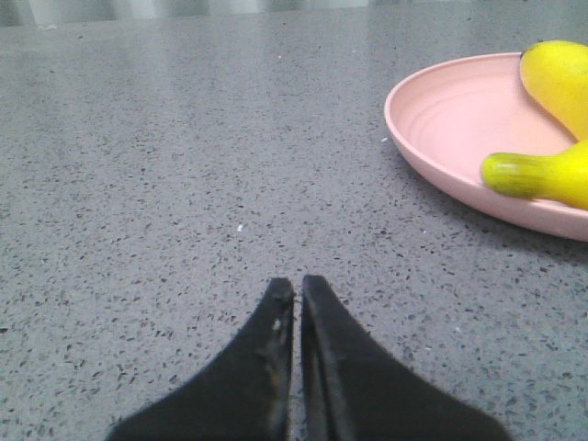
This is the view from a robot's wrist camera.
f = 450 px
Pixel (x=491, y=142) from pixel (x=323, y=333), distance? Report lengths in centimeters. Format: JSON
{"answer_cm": 23.1}
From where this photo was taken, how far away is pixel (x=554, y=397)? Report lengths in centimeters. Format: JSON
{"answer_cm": 14.4}
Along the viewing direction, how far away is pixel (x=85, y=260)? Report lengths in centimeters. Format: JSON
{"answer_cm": 21.2}
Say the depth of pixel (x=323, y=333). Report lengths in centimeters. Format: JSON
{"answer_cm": 8.3}
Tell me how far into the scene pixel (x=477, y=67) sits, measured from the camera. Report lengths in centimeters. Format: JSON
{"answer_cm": 32.6}
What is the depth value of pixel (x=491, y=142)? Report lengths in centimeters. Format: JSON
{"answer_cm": 27.5}
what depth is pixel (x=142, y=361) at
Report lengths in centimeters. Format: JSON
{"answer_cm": 16.3}
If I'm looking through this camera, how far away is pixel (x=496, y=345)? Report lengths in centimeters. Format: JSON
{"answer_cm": 16.0}
